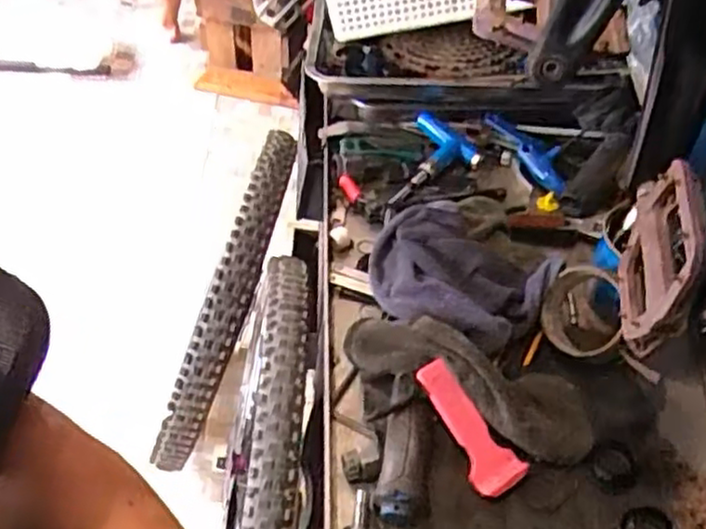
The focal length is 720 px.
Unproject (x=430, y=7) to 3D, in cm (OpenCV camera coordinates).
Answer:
(9.5, -31.4, 87.9)

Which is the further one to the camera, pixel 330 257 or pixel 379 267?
pixel 330 257

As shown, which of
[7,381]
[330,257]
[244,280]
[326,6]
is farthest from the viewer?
[244,280]

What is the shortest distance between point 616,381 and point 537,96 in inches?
15.23

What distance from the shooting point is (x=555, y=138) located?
91.4cm

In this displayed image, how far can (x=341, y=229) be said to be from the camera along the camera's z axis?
794mm

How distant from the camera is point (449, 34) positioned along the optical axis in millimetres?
918

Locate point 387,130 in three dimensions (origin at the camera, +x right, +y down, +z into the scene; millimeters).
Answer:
(45, -174, 934)

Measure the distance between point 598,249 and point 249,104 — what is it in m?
1.840

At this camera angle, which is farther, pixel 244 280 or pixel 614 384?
pixel 244 280

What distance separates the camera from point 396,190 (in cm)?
87.5

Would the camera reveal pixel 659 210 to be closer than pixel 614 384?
Yes

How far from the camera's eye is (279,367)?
2.998 ft

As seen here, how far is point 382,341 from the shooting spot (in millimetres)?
628

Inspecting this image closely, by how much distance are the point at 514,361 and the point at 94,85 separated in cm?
240.7

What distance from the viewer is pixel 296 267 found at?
3.559ft

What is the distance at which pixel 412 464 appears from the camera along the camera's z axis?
58.6 centimetres

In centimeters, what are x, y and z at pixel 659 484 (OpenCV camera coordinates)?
(26.0, 18.7, 61.1)

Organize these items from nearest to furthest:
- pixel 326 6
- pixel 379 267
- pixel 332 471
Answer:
1. pixel 332 471
2. pixel 379 267
3. pixel 326 6

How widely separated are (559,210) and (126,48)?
2.150m

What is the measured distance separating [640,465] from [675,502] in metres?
0.039

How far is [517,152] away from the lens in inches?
35.54

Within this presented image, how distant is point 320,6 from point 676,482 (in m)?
0.658
